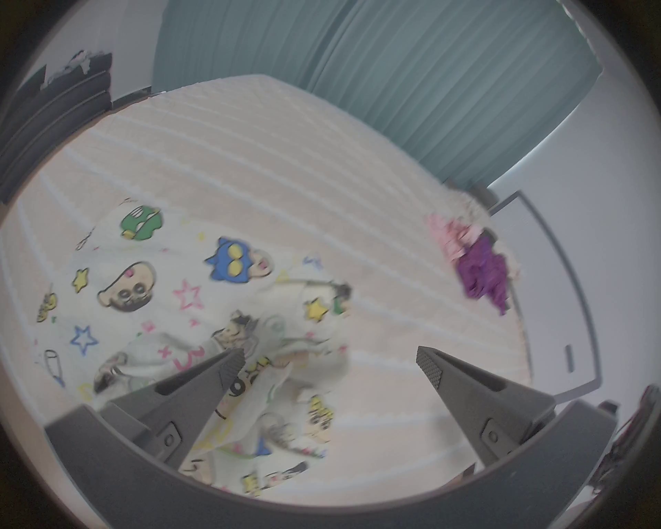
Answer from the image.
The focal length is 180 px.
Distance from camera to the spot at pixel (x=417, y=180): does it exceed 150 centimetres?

No.

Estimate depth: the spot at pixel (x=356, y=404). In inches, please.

6.8

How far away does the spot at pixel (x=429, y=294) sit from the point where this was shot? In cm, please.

34.2

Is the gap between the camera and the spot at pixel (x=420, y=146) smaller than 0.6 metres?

No.

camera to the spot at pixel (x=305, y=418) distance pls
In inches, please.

5.3

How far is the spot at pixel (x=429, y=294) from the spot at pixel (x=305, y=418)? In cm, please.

32.1

